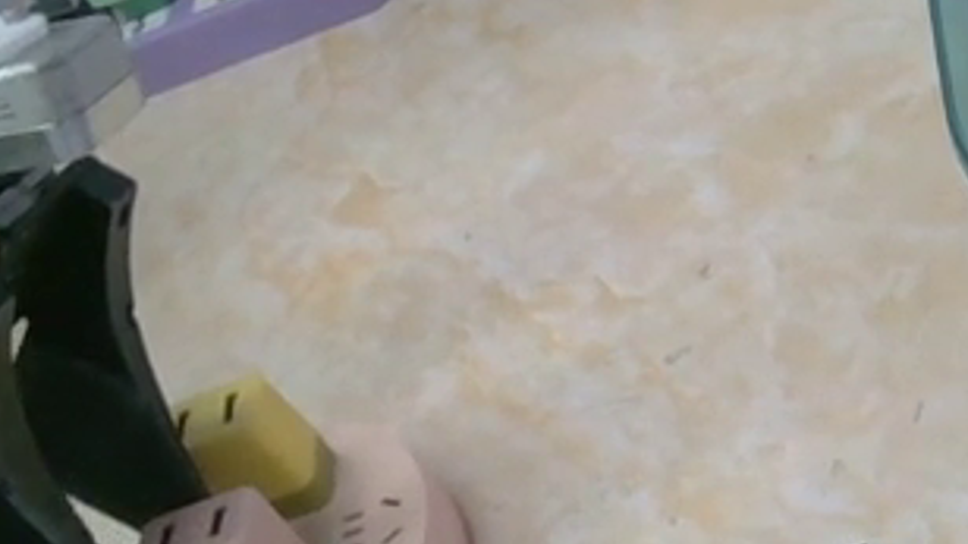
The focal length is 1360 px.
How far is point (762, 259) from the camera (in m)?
0.492
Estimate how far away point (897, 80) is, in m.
0.525
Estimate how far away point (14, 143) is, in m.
0.303
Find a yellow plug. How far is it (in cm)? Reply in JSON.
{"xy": [253, 444], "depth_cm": 42.0}
